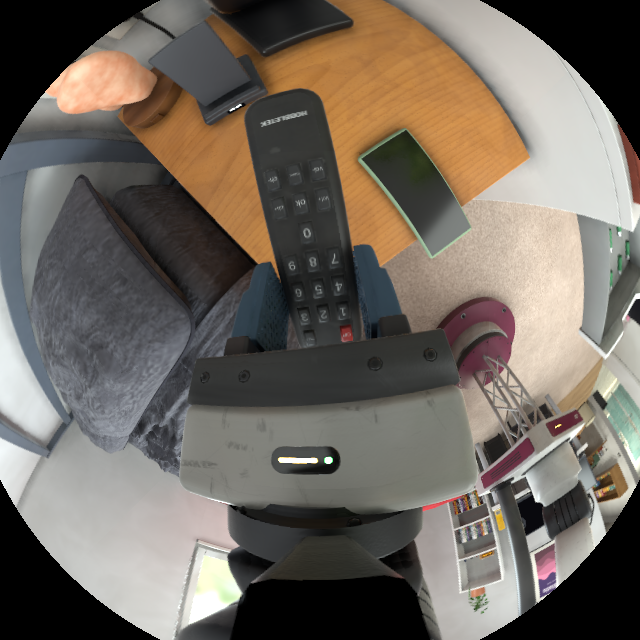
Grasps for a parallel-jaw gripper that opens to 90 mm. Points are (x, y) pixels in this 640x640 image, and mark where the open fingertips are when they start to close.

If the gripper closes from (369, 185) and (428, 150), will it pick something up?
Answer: Yes

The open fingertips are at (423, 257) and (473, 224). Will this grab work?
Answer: No

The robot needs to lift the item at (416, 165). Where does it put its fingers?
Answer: [[388, 214], [446, 173]]

